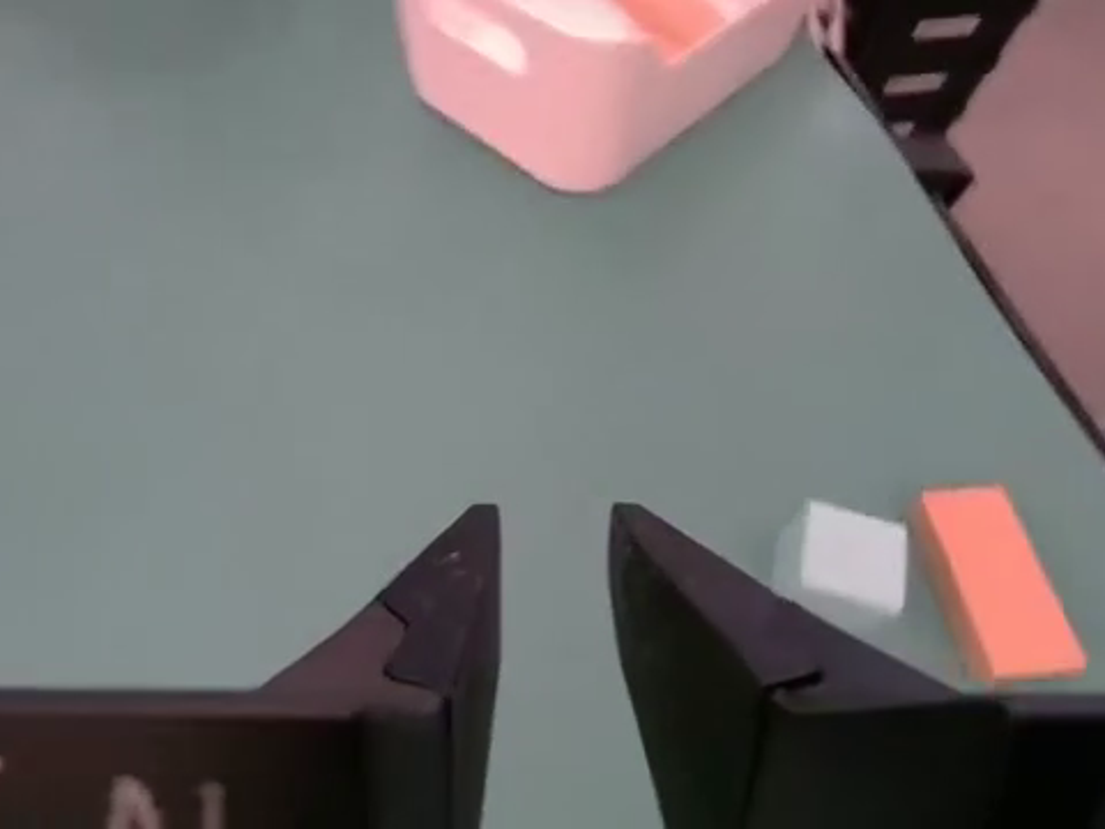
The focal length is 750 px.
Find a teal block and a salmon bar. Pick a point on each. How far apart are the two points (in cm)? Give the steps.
Teal block: pixel (846, 560), depth ≈ 22.4 cm
Salmon bar: pixel (1000, 581), depth ≈ 23.5 cm
Difference across the image ≈ 5.6 cm
Depth difference = 23.5 − 22.4 = 1.1 cm
Straight-line distance = √(difference across the image² + depth difference²) = √(5.6² + 1.1²) = 5.7 cm
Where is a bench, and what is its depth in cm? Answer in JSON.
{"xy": [157, 392], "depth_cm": 28.1}
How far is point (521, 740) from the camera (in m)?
0.22
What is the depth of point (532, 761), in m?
0.22
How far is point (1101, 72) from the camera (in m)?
1.85
